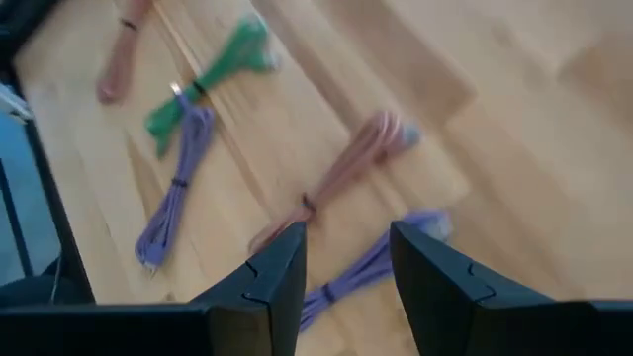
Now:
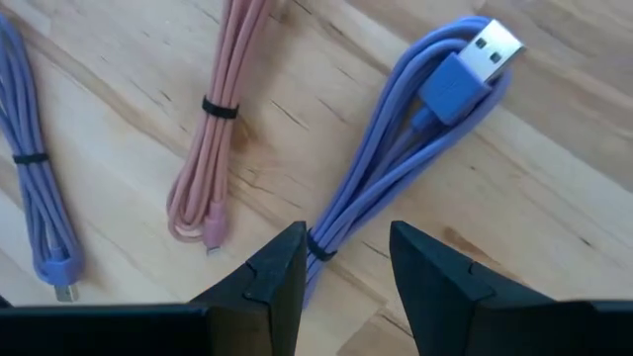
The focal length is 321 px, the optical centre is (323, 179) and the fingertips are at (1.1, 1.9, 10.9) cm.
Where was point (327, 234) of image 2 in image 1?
[337, 288]
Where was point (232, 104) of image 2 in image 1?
[317, 203]
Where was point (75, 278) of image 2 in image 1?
[160, 263]
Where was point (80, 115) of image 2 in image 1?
[222, 173]
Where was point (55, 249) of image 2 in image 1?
[161, 240]
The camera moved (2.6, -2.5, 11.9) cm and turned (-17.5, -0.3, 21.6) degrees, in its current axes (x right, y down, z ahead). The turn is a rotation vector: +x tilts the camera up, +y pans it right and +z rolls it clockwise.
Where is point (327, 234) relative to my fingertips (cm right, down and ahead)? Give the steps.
Same point in image 1: (337, 288)
Lens distortion: small
Corrected for the turn = (337, 288) rotated by (17.5, 0.3, -21.6) degrees = (357, 176)
Parallax in y = 176 − 234 = -58 px
Pixels from centre = 176 − 179 = -3 px
Depth = (focal length × move down − pixels from centre × move ahead) / parallax = (321 × (-2.5) − (-3) × 11.9) / (-58) = (-802.5 − (-35.7)) / (-58) = -766.8 / (-58) = 13.2 cm
Right of the camera = (x − centre x) × depth / focal length = (327 − 323) × 13.2 / 321 = 0.2 cm
Down from the camera = (y − centre y) × depth / focal length = (234 − 179) × 13.2 / 321 = 2.3 cm
From the fingertips = (right, down, depth) − fingertips = (0.2, 2.3, 13.2) − (1.1, 1.9, 10.9) = (-0.9, 0.4, 2.3) cm
Between the fingers? no
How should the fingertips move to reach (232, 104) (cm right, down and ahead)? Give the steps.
Same point in image 1: (317, 203)
Lens distortion: small
Corrected for the turn = (317, 203) rotated by (17.5, 0.3, -21.6) degrees = (309, 106)
Parallax in x = 309 − 232 = 77 px
Pixels from centre = 309 − 323 = -14 px
Depth = (focal length × move right − pixels from centre × move ahead) / parallax = (321 × 2.6 − (-14) × 11.9) / 77 = (834.6 − (-166.6)) / 77 = 1001.2 / 77 = 13.0 cm
Right of the camera = (x − centre x) × depth / focal length = (232 − 323) × 13.0 / 321 = -3.7 cm
Down from the camera = (y − centre y) × depth / focal length = (104 − 179) × 13.0 / 321 = -3.0 cm
From the fingertips = (right, down, depth) − fingertips = (-3.7, -3.0, 13.0) − (1.1, 1.9, 10.9) = (-4.8, -4.9, 2.1) cm
Between the fingers? no
